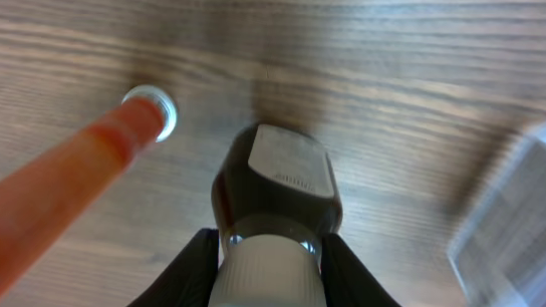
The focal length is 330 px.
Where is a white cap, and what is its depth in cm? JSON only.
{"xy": [269, 281], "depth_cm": 7.1}
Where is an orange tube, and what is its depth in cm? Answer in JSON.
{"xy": [3, 227], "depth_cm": 9.3}
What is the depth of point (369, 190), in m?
0.206
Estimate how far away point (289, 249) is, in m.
0.082
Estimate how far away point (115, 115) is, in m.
0.159
